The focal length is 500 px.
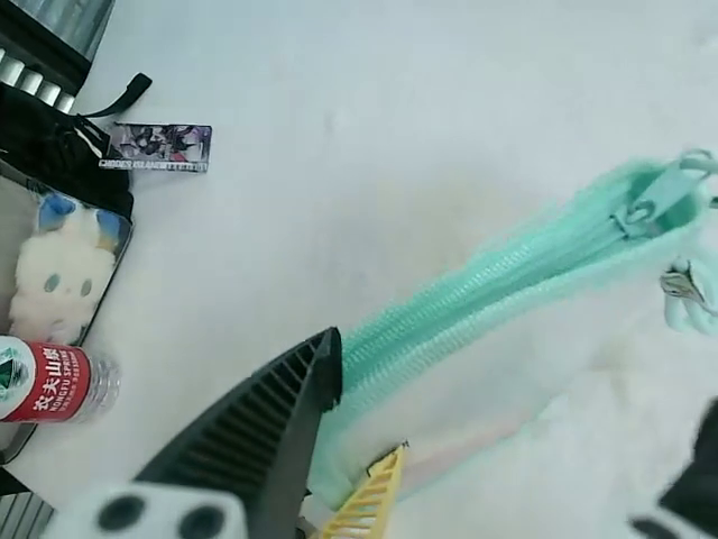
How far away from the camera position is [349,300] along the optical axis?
38.4 centimetres

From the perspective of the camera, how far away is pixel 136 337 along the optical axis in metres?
0.46

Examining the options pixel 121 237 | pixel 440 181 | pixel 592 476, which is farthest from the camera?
pixel 121 237

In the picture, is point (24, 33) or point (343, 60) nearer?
point (343, 60)

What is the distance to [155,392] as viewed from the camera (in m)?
0.43

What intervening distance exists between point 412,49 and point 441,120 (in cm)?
7.7

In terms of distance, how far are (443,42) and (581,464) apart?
0.33m

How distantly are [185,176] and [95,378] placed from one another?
0.657ft

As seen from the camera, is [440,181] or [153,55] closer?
[440,181]

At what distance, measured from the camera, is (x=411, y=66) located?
1.385ft

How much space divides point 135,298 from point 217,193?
0.409 feet

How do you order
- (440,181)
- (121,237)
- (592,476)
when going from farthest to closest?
(121,237) → (440,181) → (592,476)

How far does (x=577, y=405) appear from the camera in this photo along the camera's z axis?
303mm

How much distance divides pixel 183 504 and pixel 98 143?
19.52 inches

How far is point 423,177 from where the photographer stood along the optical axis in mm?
389

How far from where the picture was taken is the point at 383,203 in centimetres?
39.7

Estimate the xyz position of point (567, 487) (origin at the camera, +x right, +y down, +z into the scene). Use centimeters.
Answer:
(11.4, 12.6, 29.4)

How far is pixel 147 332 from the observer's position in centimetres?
45.7

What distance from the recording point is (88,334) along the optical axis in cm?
48.8

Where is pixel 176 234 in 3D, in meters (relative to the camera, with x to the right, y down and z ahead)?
(-0.183, -0.034, 0.477)

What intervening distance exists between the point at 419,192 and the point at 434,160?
28 millimetres

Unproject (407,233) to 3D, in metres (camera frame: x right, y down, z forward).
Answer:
(0.028, -0.028, 0.381)

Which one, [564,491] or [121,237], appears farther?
[121,237]
